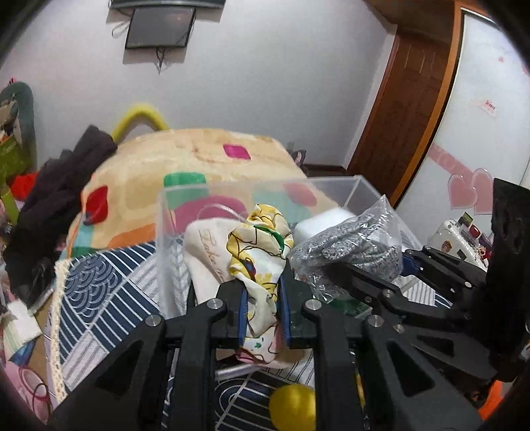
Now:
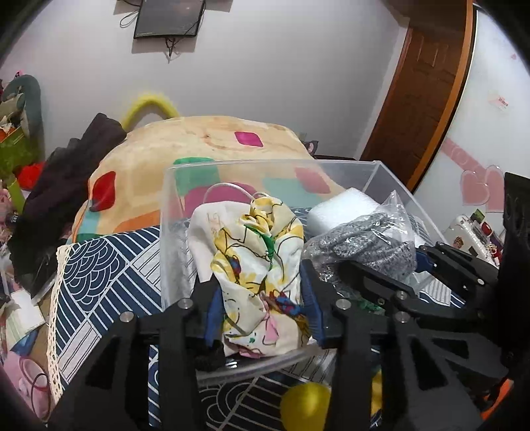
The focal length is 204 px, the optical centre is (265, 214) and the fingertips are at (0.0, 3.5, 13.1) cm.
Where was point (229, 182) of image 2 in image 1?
[219, 199]
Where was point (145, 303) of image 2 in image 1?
[143, 315]
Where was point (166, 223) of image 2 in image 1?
[161, 239]
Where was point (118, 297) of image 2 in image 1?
[118, 310]
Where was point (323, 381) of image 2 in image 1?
[309, 382]
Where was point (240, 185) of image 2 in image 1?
[229, 204]
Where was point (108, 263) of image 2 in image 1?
[106, 278]
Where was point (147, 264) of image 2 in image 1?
[143, 278]
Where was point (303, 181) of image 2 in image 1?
[291, 194]
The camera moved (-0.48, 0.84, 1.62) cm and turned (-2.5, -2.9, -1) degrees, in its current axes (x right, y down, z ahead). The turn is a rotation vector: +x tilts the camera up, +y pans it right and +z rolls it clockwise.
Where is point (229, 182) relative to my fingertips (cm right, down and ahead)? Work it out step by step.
In image 1: (219, 199)
Lens distortion: too large to triangulate
Depth ≈ 18.5 cm
Right of the camera = (x − centre x) × depth / focal length = (229 − 265) × 18.5 / 204 = -3.3 cm
Down from the camera = (y − centre y) × depth / focal length = (182 − 214) × 18.5 / 204 = -2.9 cm
Offset = (right, down, depth) − fingertips = (-3.3, -2.9, 18.5) − (0.0, 3.5, 13.1) = (-3.3, -6.4, 5.4) cm
Between the fingers? no
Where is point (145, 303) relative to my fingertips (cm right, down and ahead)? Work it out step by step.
In image 1: (143, 315)
Lens distortion: too large to triangulate
Depth ≈ 14.0 cm
Right of the camera ≈ -10.2 cm
Down from the camera ≈ 7.6 cm
Offset = (right, down, depth) − fingertips = (-10.2, 7.6, 14.0) − (0.0, 3.5, 13.1) = (-10.2, 4.1, 0.9) cm
Between the fingers? no
